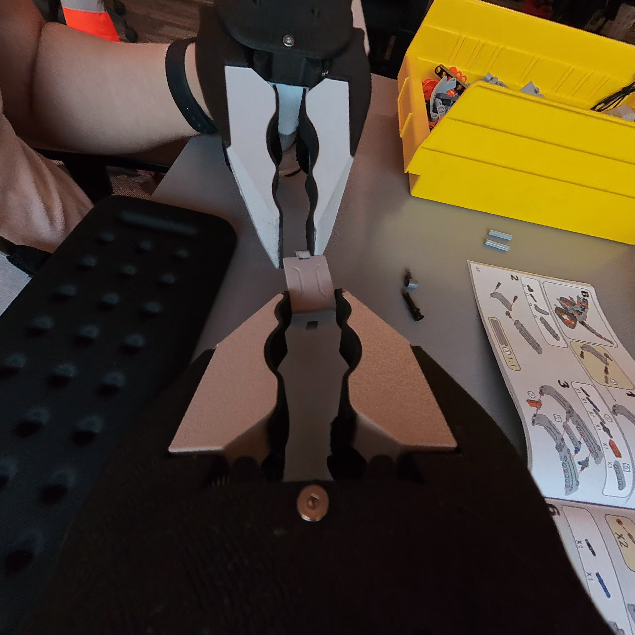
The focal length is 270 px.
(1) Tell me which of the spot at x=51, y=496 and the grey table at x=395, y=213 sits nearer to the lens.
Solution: the spot at x=51, y=496
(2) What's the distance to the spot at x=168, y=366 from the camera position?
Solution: 14.7 cm
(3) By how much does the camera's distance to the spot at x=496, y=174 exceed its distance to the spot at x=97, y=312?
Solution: 9.3 cm
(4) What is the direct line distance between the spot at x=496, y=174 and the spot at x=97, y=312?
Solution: 32.6 cm
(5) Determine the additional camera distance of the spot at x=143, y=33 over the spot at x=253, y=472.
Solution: 171.9 cm
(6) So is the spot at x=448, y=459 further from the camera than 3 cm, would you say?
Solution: yes
